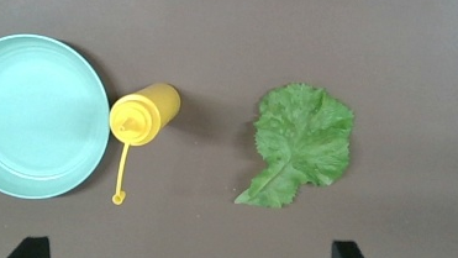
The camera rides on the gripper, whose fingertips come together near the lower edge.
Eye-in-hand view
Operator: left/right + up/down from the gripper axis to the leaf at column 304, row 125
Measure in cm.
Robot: It's 10.5 cm right and 4.1 cm down.
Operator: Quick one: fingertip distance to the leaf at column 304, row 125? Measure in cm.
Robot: The gap is 40.5 cm.
